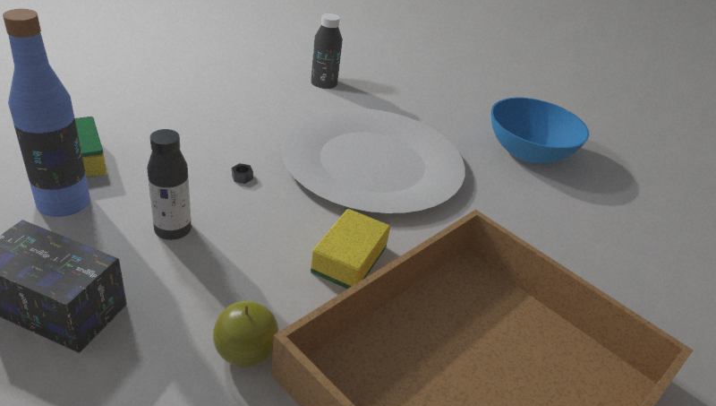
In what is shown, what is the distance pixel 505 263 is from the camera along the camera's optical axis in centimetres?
68.1

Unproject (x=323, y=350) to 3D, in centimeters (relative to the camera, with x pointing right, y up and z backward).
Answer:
(-3.4, -14.6, -57.2)

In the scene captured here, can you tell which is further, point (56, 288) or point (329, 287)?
point (329, 287)

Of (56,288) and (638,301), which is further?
(638,301)

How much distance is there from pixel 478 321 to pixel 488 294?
4.5cm

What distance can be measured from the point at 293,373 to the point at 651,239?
0.54 meters

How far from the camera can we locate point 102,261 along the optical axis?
21.33 inches

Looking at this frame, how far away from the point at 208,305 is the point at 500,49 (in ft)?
3.01

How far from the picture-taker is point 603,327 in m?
0.62

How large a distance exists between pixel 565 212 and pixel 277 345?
48.3 centimetres

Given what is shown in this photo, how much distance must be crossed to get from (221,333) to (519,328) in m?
0.32

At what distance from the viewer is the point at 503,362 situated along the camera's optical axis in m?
0.59

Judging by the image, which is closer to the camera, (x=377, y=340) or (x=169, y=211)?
(x=377, y=340)

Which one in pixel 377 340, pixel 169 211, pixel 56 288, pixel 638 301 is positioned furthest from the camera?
pixel 638 301

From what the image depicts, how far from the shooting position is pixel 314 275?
655 millimetres

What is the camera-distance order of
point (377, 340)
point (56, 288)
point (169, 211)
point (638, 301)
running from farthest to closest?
point (638, 301), point (169, 211), point (377, 340), point (56, 288)

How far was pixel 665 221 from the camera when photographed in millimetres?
828

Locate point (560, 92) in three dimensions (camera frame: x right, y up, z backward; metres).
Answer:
(0.392, 0.213, -1.124)

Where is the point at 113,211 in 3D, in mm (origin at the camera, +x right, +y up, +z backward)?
(-296, -10, -696)

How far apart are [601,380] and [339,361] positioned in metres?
0.27

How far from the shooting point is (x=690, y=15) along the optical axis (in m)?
1.64

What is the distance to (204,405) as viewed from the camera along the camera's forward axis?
51.3 cm

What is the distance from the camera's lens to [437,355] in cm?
58.6
